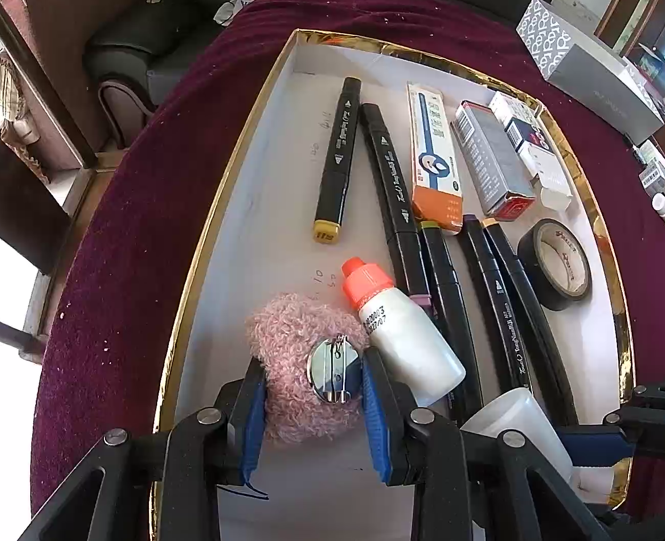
(1) Quick sanity check: the spot at pixel (354, 277) more than 21 centimeters out from the camera? (Y/N)
Solution: N
(2) quick check: the spot at pixel (328, 123) or the spot at pixel (67, 417) closer to cam?
Solution: The spot at pixel (67, 417)
(3) How far does the camera sit from the spot at pixel (245, 338)?
Solution: Approximately 12.6 centimeters
(4) How far into the scene is the spot at pixel (74, 388), counting from the camera?
Solution: Approximately 9.9 centimeters
(5) What's the camera's distance to the spot at pixel (429, 84)?
Solution: Approximately 21.8 centimeters
(6) depth of the spot at pixel (97, 92)
Solution: Approximately 78.3 centimeters
